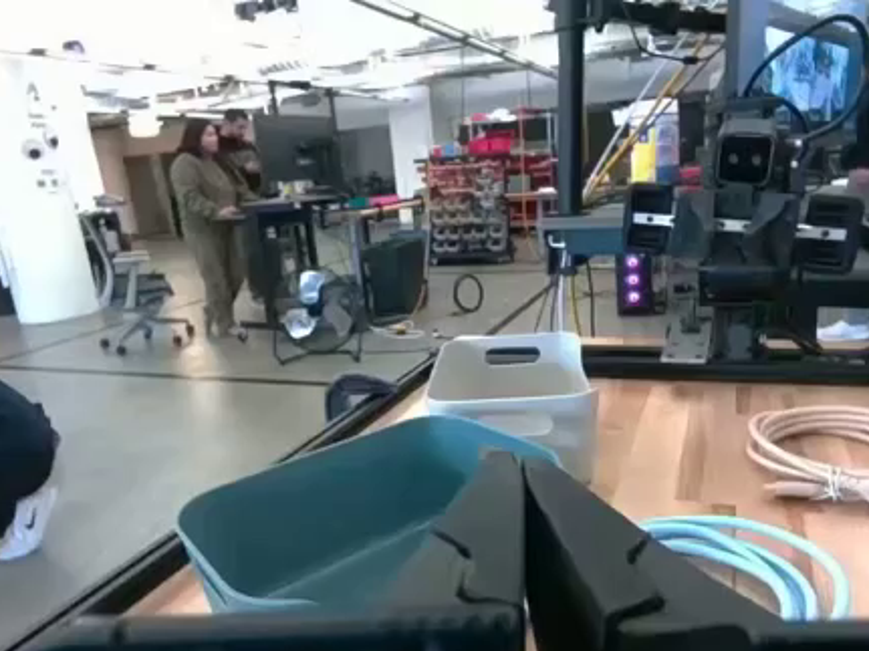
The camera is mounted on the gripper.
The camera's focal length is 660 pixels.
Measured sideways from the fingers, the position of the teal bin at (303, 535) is 121 millimeters left.
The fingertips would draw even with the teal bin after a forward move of 275 millimeters.
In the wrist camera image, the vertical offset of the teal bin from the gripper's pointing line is 197 millimeters down.
